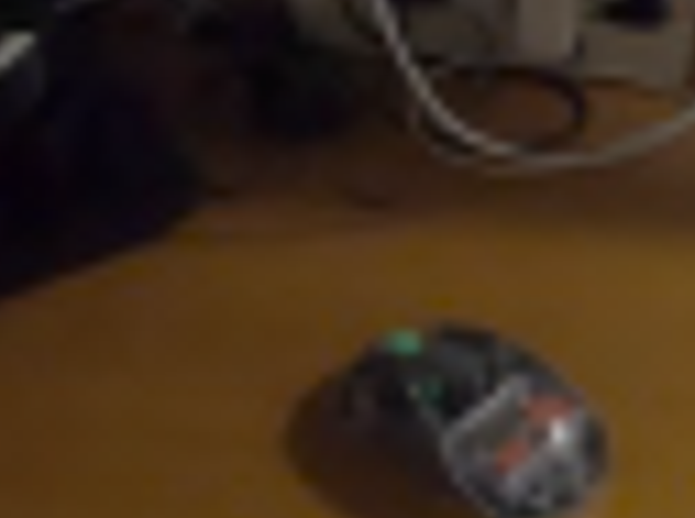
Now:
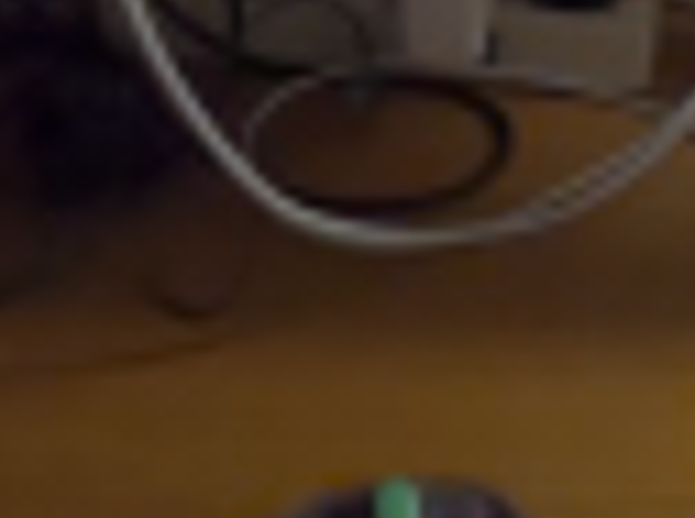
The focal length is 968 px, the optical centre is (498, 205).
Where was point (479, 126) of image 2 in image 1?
[566, 103]
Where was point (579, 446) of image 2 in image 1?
[621, 287]
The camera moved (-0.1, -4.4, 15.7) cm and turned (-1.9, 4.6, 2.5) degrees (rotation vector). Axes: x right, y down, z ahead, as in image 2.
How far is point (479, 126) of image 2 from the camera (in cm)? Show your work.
In image 1: (566, 103)
Lens distortion: small
Without the rotation = (566, 103) rotated by (1.9, -4.6, -2.5) degrees = (483, 69)
Parallax in y = 69 - 126 = -57 px
Pixels from centre = 69 - 205 = -136 px
Depth = (focal length · move down - pixels from centre · move ahead) / parallax = (968 · (-4.4) - (-136) · 15.7) / (-57) = (-4259.2 - (-2135.2)) / (-57) = -2124 / (-57) = 37.3 cm
